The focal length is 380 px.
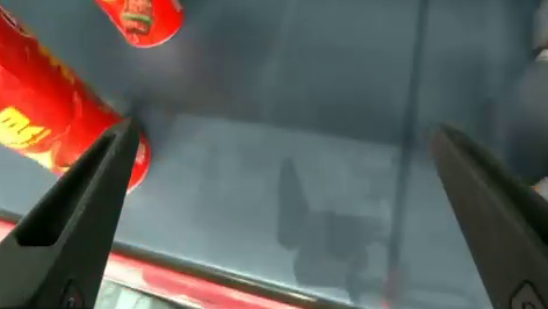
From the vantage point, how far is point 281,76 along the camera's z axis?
0.34m

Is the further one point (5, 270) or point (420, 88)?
point (420, 88)

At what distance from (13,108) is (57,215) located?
0.15 metres

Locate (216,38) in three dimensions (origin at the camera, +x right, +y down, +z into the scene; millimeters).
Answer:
(-58, -116, 375)

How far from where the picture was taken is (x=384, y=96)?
1.047 feet

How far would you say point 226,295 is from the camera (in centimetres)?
28.1

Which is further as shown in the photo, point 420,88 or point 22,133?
point 420,88

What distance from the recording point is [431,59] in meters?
0.33

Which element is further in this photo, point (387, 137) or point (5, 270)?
point (387, 137)

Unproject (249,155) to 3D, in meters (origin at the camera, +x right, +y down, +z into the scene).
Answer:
(-0.021, 0.000, 0.316)

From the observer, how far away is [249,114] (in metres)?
0.33

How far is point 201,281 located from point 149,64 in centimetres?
21.7

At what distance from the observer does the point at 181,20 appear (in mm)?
385

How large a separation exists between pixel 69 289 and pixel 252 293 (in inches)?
8.32

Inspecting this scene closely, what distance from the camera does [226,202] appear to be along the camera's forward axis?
0.30m

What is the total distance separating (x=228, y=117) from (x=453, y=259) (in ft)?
0.67

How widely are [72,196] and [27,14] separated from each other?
463 millimetres

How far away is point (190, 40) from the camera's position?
381 millimetres

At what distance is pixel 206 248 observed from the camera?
287 mm

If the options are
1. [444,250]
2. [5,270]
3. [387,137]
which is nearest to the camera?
[5,270]

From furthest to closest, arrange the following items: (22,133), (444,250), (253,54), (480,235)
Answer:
(253,54), (444,250), (22,133), (480,235)

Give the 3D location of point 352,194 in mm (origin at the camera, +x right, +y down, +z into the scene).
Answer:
(58, 30, 288)

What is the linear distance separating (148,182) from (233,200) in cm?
7.8
